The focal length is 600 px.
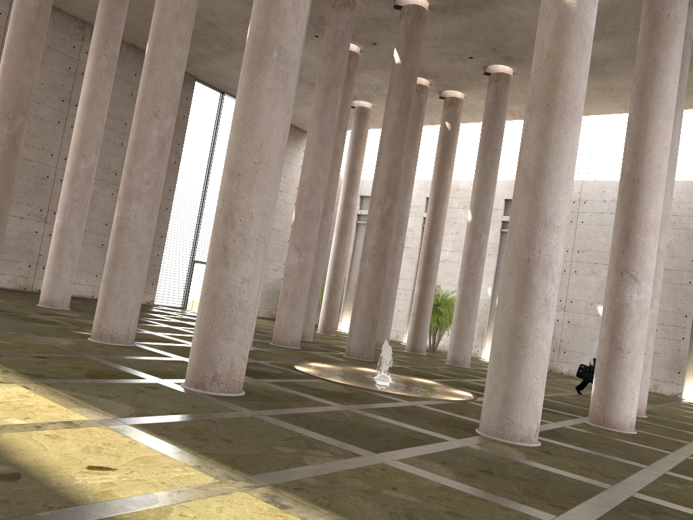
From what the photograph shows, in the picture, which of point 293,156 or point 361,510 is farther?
point 293,156

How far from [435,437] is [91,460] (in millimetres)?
4356

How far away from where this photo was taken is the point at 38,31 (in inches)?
561

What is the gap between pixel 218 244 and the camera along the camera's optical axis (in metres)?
8.17

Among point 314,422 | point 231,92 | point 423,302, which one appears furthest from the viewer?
point 231,92

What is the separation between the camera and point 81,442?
4.92 meters

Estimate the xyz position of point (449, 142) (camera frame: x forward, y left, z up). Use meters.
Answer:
(23.83, -4.07, 4.66)

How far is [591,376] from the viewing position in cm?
1702

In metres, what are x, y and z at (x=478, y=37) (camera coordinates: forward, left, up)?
(19.14, -4.22, 7.09)

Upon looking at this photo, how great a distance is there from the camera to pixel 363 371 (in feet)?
45.4

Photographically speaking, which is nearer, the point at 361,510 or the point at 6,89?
the point at 361,510

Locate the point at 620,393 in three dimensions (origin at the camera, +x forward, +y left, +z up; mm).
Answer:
(10832, -4941, -2412)

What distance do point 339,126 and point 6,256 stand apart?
1278 centimetres

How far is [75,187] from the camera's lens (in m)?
17.2

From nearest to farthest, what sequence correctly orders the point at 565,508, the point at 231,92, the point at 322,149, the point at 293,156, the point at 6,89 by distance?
the point at 565,508 → the point at 6,89 → the point at 322,149 → the point at 231,92 → the point at 293,156

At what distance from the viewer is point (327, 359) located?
15.3 m

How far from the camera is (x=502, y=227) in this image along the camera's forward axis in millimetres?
27545

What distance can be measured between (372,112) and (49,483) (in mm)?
25900

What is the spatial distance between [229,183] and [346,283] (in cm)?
2426

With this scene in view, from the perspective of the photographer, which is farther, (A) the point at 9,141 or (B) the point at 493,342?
(A) the point at 9,141

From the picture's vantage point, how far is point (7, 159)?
13916 mm

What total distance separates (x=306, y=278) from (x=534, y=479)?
11.3 meters

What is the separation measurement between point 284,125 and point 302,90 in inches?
753
